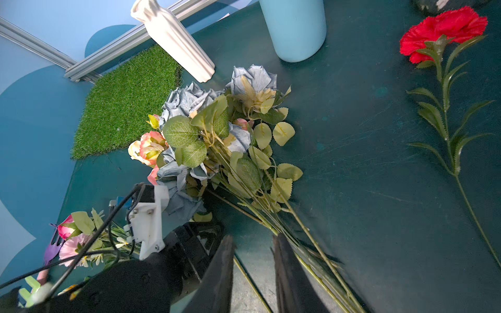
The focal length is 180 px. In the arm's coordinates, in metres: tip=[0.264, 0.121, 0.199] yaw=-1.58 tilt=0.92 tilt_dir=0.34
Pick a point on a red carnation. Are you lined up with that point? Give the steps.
Red carnation: pixel (444, 32)
Spot straight below the gripper: (305, 233)
Offset right in the picture: about 0.198 m
Offset up in the picture: about 0.214 m
Picture right, in the arm's axes = (cos(yaw), sin(yaw)) = (cos(-1.58), sin(-1.58)) = (-0.009, -1.000)
Picture up, in the arm's axes = (-sin(yaw), cos(yaw)) = (1.000, -0.009)
Move = offset right * picture right + offset up * picture up = 0.198 * (-0.009, -1.000) + 0.214 * (1.000, -0.009) = (0.212, -0.200) m
Goal = tip + move = (0.264, 0.121) + (0.212, -0.200) = (0.476, -0.079) m
Length of the move = sqrt(0.212^2 + (-0.200)^2) = 0.291 m
Lined up (within 0.02 m)? 0.291 >= 0.02, so no
